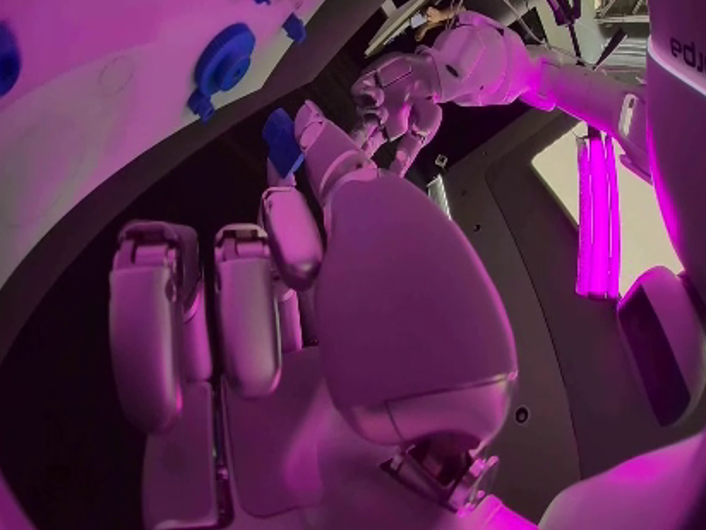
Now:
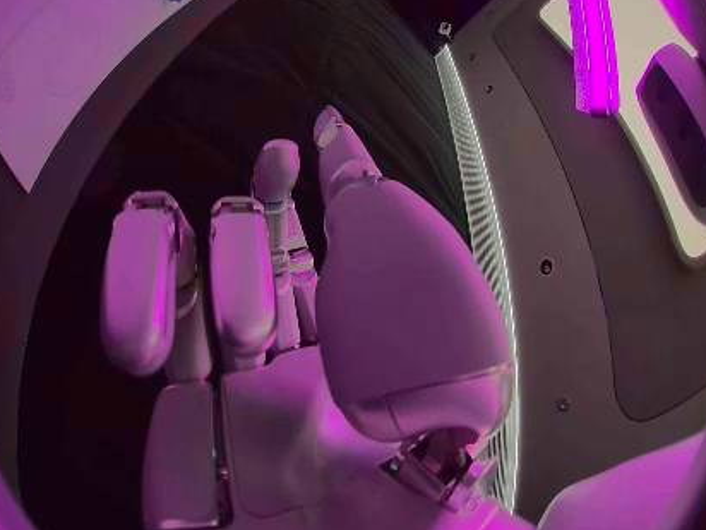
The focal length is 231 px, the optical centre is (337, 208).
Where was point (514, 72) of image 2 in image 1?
[503, 216]
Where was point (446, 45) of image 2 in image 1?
[439, 176]
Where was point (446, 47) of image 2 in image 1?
[439, 177]
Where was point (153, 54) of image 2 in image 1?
[158, 161]
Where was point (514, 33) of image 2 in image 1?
[506, 176]
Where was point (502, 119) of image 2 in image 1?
[488, 261]
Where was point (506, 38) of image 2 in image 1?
[498, 180]
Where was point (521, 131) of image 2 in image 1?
[505, 275]
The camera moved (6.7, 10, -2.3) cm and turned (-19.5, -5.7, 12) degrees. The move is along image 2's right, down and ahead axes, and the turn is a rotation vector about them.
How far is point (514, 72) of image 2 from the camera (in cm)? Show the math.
Same point in image 1: (503, 216)
Lens distortion: too large to triangulate
Depth ≈ 155.5 cm
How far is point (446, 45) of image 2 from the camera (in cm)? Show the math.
Same point in image 1: (439, 176)
Lens distortion: too large to triangulate
Depth ≈ 266.8 cm
